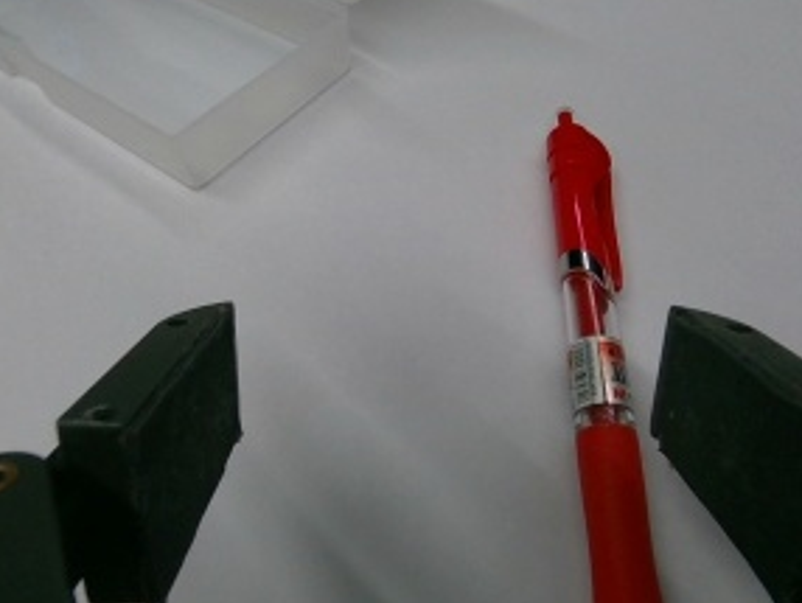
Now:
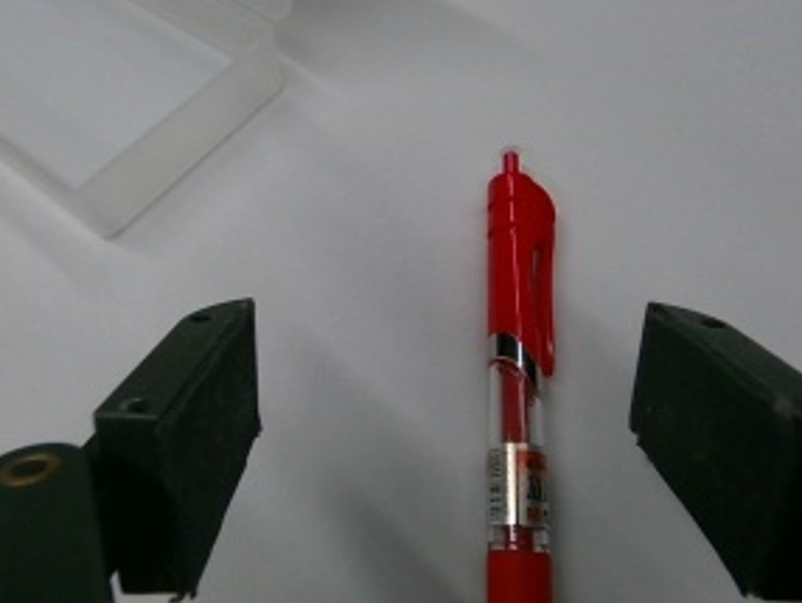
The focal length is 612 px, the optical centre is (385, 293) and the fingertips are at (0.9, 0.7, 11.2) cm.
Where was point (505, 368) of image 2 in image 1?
[578, 278]
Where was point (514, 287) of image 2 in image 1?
[579, 214]
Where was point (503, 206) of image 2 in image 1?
[562, 151]
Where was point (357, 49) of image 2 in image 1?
[417, 40]
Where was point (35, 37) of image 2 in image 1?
[119, 30]
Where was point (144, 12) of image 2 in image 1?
[218, 11]
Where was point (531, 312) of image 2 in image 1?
[597, 235]
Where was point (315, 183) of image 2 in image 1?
[385, 144]
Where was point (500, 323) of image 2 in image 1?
[569, 244]
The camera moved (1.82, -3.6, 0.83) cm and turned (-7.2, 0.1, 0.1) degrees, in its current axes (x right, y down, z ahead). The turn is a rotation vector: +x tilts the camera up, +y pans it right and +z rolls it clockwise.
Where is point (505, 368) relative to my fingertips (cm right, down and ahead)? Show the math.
In image 1: (578, 278)
Lens distortion: small
With the camera's turn undone = (578, 278) rotated by (7.2, -0.1, -0.1) degrees = (579, 200)
Shift in y = 200 − 368 = -168 px
Pixels from centre = 200 − 293 = -93 px
Depth = (focal length × move down − pixels from centre × move ahead) ÷ shift = (612 × (-3.6) − (-93) × 0.83) ÷ (-168) = (-2203.2 − (-77.19)) ÷ (-168) = -2126.01 ÷ (-168) = 12.7 cm
Right of the camera = (x − centre x) × depth ÷ focal length = (505 − 385) × 12.7 ÷ 612 = 2.5 cm
Down from the camera = (y − centre y) × depth ÷ focal length = (368 − 293) × 12.7 ÷ 612 = 1.6 cm
From the fingertips = (right, down, depth) − fingertips = (2.5, 1.6, 12.7) − (0.9, 0.7, 11.2) = (1.6, 0.9, 1.5) cm
Is that point where the fingertips would close? maybe
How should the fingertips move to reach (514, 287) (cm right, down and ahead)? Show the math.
In image 1: (579, 214)
Lens distortion: small
With the camera's turn undone = (579, 214) rotated by (7.2, -0.1, -0.1) degrees = (582, 134)
Shift in y = 134 − 287 = -153 px
Pixels from centre = 134 − 293 = -159 px
Depth = (focal length × move down − pixels from centre × move ahead) ÷ shift = (612 × (-3.6) − (-159) × 0.83) ÷ (-153) = (-2203.2 − (-131.97)) ÷ (-153) = -2071.23 ÷ (-153) = 13.5 cm
Right of the camera = (x − centre x) × depth ÷ focal length = (514 − 385) × 13.5 ÷ 612 = 2.8 cm
Down from the camera = (y − centre y) × depth ÷ focal length = (287 − 293) × 13.5 ÷ 612 = -0.1 cm
From the fingertips = (right, down, depth) − fingertips = (2.8, -0.1, 13.5) − (0.9, 0.7, 11.2) = (1.9, -0.8, 2.3) cm
Is that point where the fingertips would close? no
